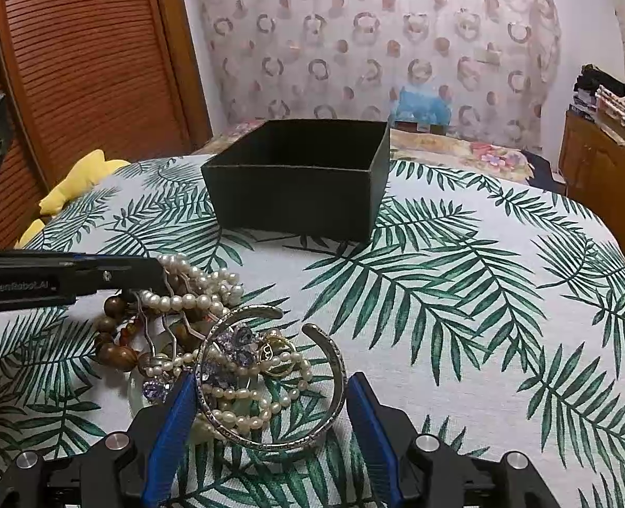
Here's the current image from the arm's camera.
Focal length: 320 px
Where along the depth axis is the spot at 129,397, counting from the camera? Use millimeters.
140
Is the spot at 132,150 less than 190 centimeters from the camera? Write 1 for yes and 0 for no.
1
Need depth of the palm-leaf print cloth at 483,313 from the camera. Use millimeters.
173
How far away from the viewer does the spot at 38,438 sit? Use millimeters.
113
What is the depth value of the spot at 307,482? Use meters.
0.108
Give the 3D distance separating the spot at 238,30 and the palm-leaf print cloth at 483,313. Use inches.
91.5
